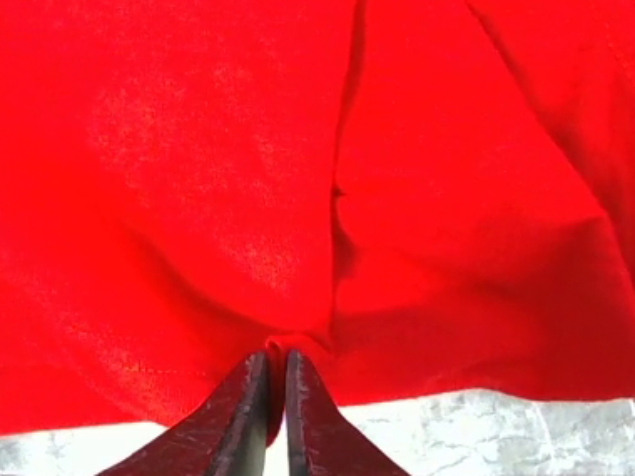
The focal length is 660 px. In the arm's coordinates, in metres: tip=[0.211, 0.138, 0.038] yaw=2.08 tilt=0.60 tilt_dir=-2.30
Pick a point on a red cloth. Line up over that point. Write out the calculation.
Red cloth: pixel (91, 146)
Where the gripper would land: (277, 370)
Gap right in the image: about -0.051 m
Gap up in the image: about 0.049 m
Image right, in the arm's axes = (cos(yaw), sin(yaw)) = (cos(2.08), sin(2.08)) = (-0.487, 0.873)
Image up, in the arm's axes = (-sin(yaw), cos(yaw)) = (-0.873, -0.487)
Move = gap right * image right + gap up * image up = -0.051 * (-0.487, 0.873) + 0.049 * (-0.873, -0.487) = (-0.018, -0.068) m
Target = tip + move = (0.211, 0.138) + (-0.018, -0.068) = (0.193, 0.070) m
Distance to move = sqrt((-0.018)^2 + (-0.068)^2) = 0.070 m
Lined up to begin with (within 0.02 m)? 0.070 >= 0.02, so no
